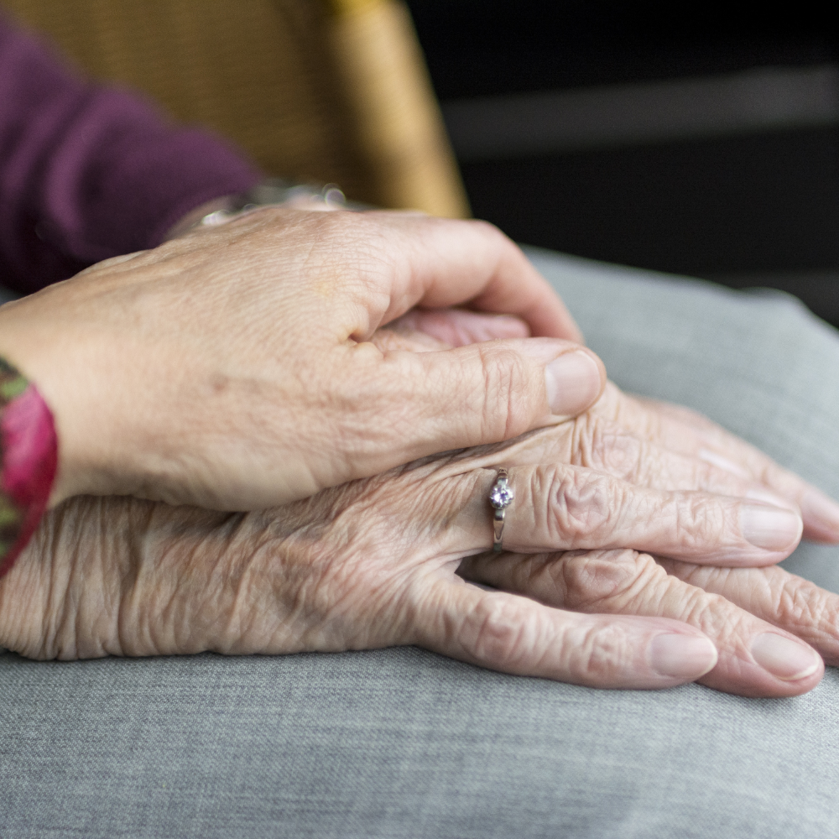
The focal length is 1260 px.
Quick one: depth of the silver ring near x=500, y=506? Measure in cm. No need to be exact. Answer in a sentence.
The distance from the camera to the silver ring near x=500, y=506 is 29 cm.
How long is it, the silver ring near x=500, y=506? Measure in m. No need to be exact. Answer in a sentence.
The length of the silver ring near x=500, y=506 is about 0.02 m.
